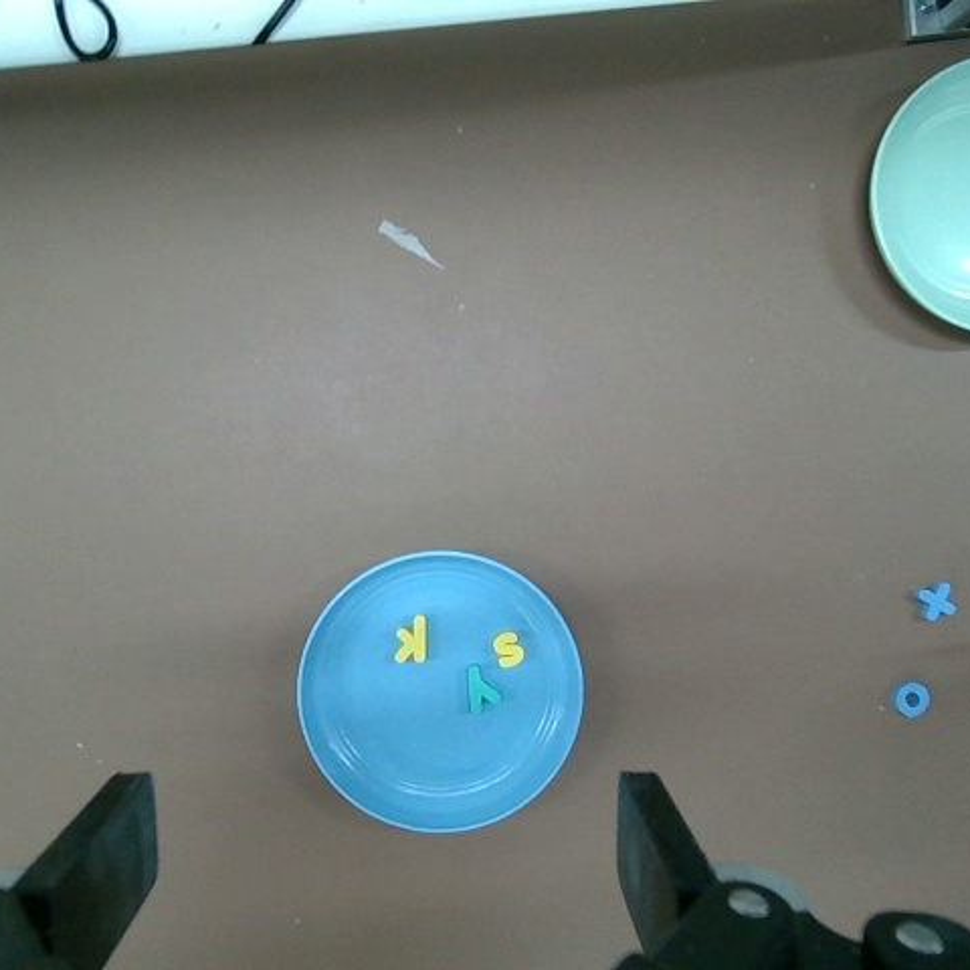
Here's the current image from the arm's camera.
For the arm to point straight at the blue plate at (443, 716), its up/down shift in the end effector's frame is 131 mm down.
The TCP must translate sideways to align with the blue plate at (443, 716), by 13 mm right.
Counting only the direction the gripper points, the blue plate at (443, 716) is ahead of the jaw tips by 384 mm.
